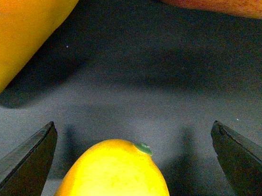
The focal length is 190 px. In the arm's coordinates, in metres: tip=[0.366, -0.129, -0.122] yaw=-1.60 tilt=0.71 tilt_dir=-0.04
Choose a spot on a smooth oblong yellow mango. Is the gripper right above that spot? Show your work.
Smooth oblong yellow mango: at (114, 172)
Going straight down, the gripper lands at: (126, 125)
Error right in the image ≈ -0.008 m
Error up in the image ≈ -0.018 m
Image right, in the arm's axes = (cos(yaw), sin(yaw)) = (cos(-1.60), sin(-1.60)) = (-0.029, -1.000)
Image up, in the arm's axes = (-sin(yaw), cos(yaw)) = (1.000, -0.029)
Move = error right × image right + error up × image up = -0.008 × (-0.029, -1.000) + (-0.018) × (1.000, -0.029) = (-0.018, 0.009) m
Target = tip + move = (0.366, -0.129) + (-0.018, 0.009) = (0.348, -0.120) m
Distance to move = √((-0.018)² + 0.009²) = 0.02012 m
Lined up (within 0.02 m)? 0.02012 ≥ 0.02, so no
